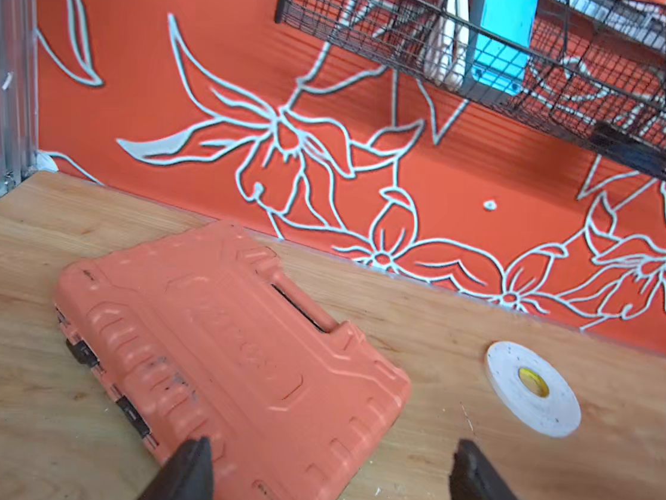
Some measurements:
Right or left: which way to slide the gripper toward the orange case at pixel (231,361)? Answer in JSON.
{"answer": "left"}
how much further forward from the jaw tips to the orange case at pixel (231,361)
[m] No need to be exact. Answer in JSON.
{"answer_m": 0.18}
